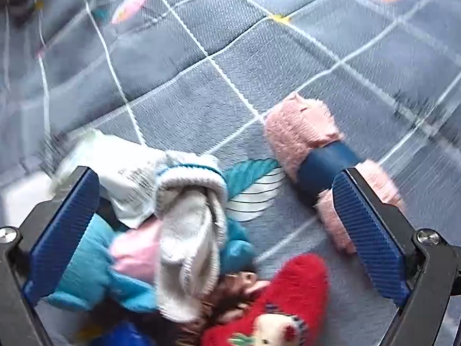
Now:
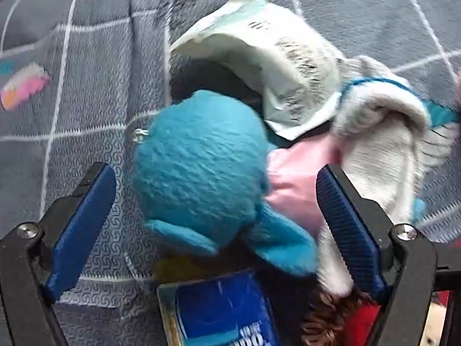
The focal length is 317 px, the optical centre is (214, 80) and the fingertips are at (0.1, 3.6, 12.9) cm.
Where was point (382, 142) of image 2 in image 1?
[181, 210]
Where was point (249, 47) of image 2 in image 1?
[94, 173]
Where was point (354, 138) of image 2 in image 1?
[162, 213]
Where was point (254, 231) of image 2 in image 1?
[112, 290]
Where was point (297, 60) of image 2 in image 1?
[126, 172]
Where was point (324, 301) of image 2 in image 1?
[186, 330]
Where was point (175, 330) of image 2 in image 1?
out of view
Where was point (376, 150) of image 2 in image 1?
[177, 217]
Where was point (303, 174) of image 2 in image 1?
[139, 247]
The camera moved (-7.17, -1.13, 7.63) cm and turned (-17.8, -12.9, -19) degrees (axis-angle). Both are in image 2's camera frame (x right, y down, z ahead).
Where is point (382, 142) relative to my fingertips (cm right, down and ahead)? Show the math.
Same point in image 1: (181, 210)
Lens distortion: too large to triangulate
Estimated depth ≈ 13.1 cm
Right of the camera ≈ 7.8 cm
Down from the camera ≈ 2.9 cm
Offset = (right, down, depth) - fingertips = (7.8, 2.9, 13.1) - (0.1, 3.6, 12.9) = (7.7, -0.7, 0.2) cm
Between the fingers? no
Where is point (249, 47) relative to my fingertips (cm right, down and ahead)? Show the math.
Same point in image 1: (94, 173)
Lens distortion: too large to triangulate
Estimated depth ≈ 18.3 cm
Right of the camera = (x - centre x) * depth / focal length = (249 - 214) * 18.3 / 317 = 2.0 cm
Down from the camera = (y - centre y) * depth / focal length = (47 - 80) * 18.3 / 317 = -1.9 cm
Offset = (right, down, depth) - fingertips = (2.0, -1.9, 18.3) - (0.1, 3.6, 12.9) = (1.9, -5.5, 5.4) cm
Between the fingers? no
